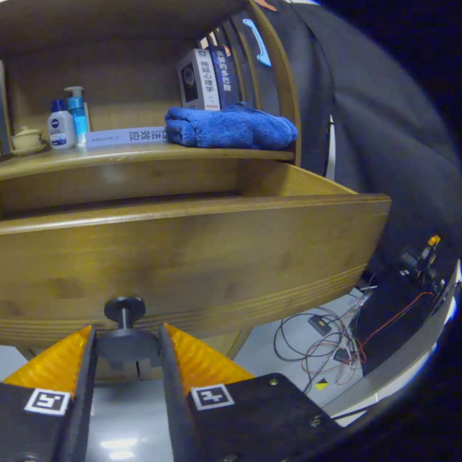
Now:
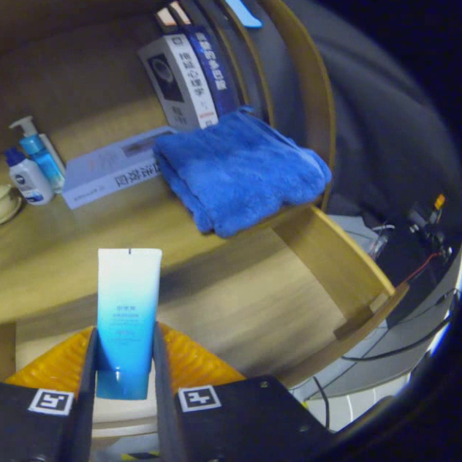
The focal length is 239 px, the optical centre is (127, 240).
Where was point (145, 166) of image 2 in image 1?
[156, 131]
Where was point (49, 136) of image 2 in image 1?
[88, 107]
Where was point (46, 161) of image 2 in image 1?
[79, 120]
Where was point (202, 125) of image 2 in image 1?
[207, 112]
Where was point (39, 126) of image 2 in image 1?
[84, 97]
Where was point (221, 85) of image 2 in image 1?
[227, 88]
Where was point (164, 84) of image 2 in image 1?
[188, 88]
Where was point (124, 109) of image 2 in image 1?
[153, 105]
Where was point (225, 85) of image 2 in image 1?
[230, 88]
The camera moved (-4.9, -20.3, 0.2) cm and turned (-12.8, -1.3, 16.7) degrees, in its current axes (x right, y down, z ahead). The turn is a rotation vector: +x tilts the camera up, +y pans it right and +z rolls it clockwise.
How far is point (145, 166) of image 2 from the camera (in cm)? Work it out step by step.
Match in image 1: (156, 131)
Lens distortion: too large to triangulate
Depth ≈ 34.8 cm
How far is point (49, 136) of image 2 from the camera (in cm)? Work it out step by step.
Match in image 1: (88, 107)
Lens distortion: too large to triangulate
Depth ≈ 42.8 cm
